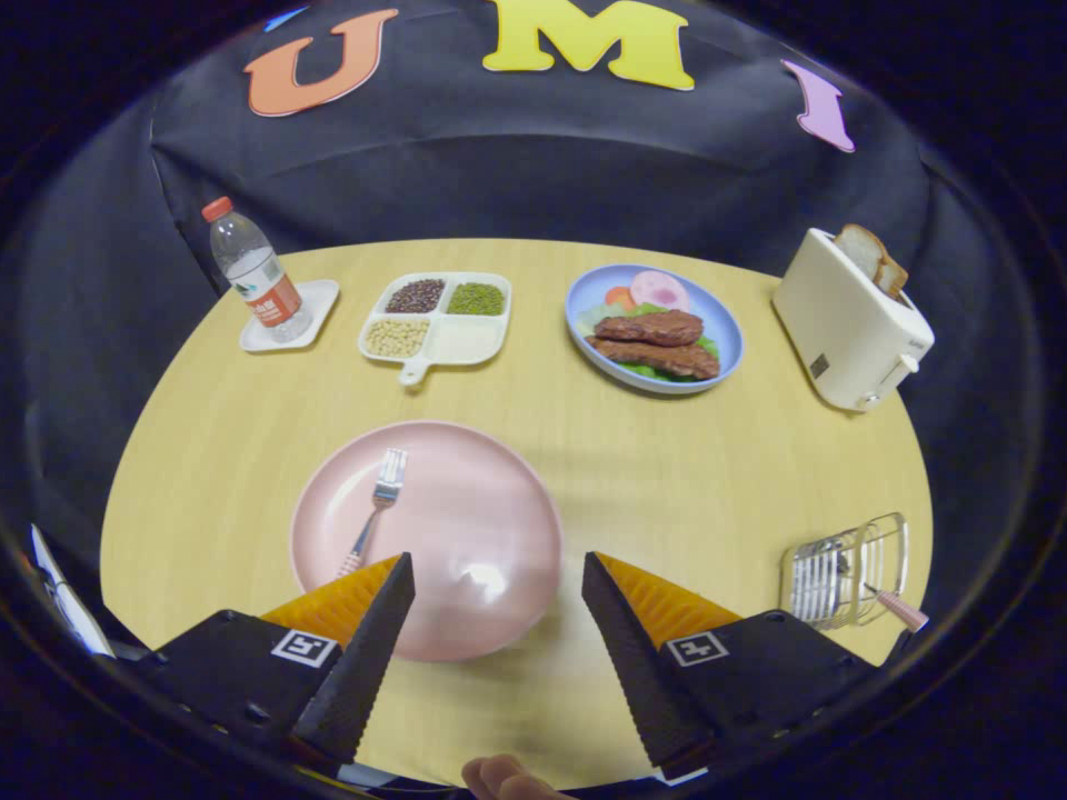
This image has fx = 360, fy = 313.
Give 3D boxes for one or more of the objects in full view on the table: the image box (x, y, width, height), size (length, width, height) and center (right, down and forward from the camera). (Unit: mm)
1. white divided dish: [357, 272, 155, 115]; [193, 149, 19]; [-102, -95, 379] mm

